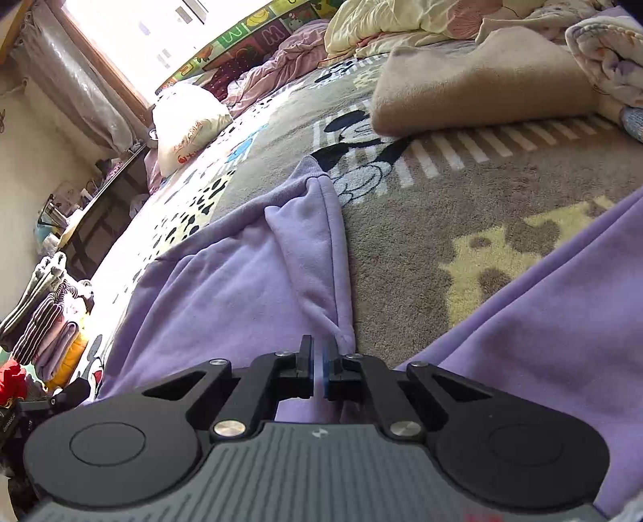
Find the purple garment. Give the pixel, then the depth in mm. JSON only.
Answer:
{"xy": [225, 289], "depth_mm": 280}

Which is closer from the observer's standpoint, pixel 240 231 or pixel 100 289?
pixel 240 231

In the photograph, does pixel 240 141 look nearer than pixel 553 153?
No

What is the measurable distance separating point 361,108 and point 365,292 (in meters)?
0.353

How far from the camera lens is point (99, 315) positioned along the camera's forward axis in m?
0.541

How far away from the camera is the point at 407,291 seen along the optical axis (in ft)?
0.593

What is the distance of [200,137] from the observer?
100.6cm

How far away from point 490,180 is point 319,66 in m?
1.047

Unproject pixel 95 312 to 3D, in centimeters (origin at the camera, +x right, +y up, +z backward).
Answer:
(-53.6, -10.0, -57.5)

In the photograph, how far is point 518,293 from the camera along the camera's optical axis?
0.380 ft

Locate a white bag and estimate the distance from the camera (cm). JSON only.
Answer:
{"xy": [189, 121], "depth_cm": 100.0}

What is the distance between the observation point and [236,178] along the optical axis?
50.9 cm

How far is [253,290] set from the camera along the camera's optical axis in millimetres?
254

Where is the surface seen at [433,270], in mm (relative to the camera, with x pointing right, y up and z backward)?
(74, 1, -180)

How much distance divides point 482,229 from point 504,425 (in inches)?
6.08

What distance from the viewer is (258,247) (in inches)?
11.79

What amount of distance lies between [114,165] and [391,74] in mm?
1965

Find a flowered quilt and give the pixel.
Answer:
[603,52]

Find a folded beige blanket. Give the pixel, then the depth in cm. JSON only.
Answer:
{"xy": [462, 92], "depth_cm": 22.3}

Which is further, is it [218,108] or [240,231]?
[218,108]

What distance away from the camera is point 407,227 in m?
0.215
